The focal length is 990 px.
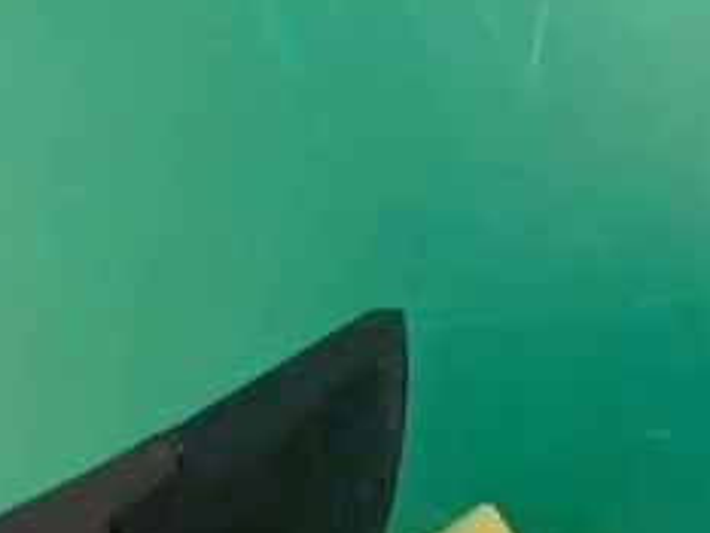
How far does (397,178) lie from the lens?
0.455ft

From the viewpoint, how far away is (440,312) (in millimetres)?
137

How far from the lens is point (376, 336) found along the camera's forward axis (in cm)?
10.0

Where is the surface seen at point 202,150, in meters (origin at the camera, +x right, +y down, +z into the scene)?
(-0.021, -0.017, 0.148)

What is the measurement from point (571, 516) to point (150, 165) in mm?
77

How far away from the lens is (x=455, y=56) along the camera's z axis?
0.136 meters

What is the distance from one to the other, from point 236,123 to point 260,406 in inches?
2.76

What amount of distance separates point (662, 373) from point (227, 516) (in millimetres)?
75

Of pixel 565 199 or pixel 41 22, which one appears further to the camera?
pixel 41 22

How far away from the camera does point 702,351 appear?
0.411 ft

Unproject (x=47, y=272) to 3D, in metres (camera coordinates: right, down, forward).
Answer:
(-0.043, 0.000, 0.155)

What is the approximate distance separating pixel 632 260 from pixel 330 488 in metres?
0.060

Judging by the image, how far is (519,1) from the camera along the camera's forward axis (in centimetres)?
13.3

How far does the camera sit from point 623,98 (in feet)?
0.422

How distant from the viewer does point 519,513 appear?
0.133 meters

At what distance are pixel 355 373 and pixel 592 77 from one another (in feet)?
0.202

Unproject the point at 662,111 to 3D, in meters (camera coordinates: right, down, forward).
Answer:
(0.041, -0.021, 0.127)

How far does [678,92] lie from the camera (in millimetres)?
126

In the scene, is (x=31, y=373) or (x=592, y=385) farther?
(x=31, y=373)

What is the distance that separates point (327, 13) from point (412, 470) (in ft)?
0.212

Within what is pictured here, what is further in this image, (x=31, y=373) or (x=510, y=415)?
(x=31, y=373)
